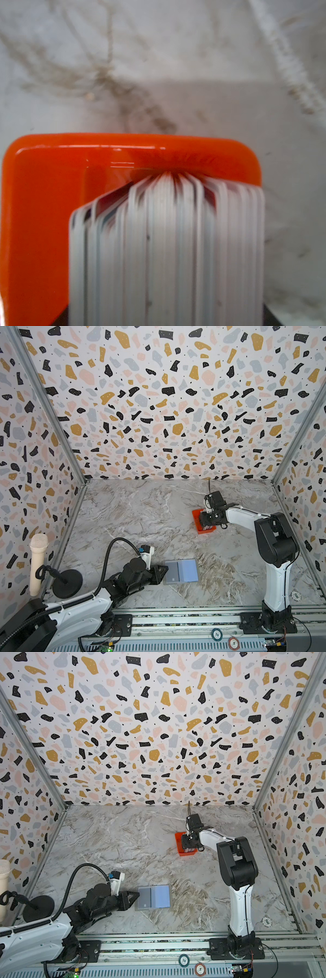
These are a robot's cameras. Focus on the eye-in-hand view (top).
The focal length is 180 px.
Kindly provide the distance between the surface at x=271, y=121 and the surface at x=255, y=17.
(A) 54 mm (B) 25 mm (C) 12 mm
A
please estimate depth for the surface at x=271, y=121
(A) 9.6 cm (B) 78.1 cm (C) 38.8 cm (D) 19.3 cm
A
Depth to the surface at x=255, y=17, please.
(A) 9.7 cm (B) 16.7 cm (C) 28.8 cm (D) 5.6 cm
A
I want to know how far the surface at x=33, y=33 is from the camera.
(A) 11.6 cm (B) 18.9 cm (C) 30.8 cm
A
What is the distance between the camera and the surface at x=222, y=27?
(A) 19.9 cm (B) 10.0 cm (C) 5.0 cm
B
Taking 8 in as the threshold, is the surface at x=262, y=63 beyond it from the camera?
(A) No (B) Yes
A
